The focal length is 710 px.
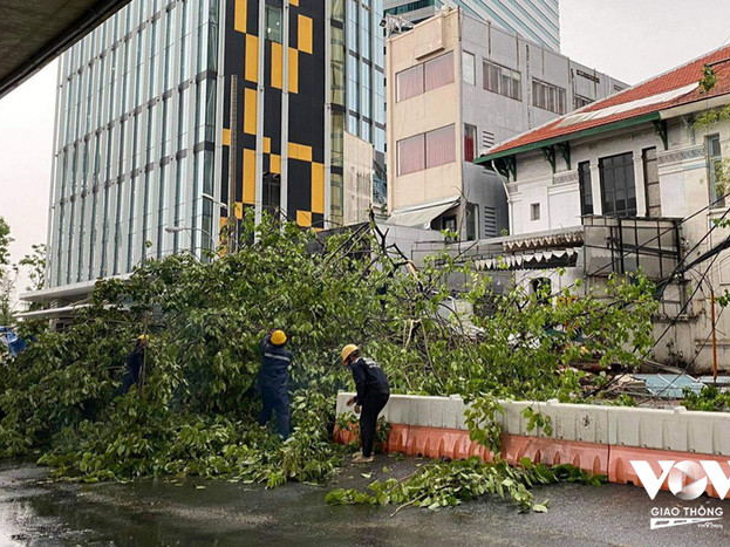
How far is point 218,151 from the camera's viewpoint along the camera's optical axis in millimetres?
36170

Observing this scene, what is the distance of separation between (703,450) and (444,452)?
10.7 ft

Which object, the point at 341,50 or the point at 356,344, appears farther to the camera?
the point at 341,50

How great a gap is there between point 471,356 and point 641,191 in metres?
14.0

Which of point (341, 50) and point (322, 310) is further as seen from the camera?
point (341, 50)

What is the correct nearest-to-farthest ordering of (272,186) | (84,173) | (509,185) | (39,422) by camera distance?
(39,422) < (509,185) < (272,186) < (84,173)

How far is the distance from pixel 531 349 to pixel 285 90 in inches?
1262

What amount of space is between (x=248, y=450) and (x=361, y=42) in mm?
39242

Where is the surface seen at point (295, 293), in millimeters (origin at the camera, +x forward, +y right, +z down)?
(12088, -1172, 338)

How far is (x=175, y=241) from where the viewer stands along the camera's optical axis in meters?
36.8

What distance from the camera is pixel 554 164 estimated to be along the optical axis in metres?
25.1

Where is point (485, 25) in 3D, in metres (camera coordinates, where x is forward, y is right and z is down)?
(29.78, 5.06, -10.42)

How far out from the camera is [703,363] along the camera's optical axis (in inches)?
816

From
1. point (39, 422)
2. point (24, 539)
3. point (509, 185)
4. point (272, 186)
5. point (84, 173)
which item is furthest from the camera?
point (84, 173)

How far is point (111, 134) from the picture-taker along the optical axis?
144 feet

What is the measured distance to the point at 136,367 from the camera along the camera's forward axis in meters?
11.6

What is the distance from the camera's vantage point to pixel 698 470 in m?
6.97

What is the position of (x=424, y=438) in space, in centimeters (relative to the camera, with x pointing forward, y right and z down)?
(957, 80, 222)

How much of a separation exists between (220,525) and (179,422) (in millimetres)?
4034

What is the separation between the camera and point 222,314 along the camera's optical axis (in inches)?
460

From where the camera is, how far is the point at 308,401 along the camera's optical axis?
11.2m

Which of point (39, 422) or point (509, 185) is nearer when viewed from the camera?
point (39, 422)

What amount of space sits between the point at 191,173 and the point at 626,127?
21.8 meters
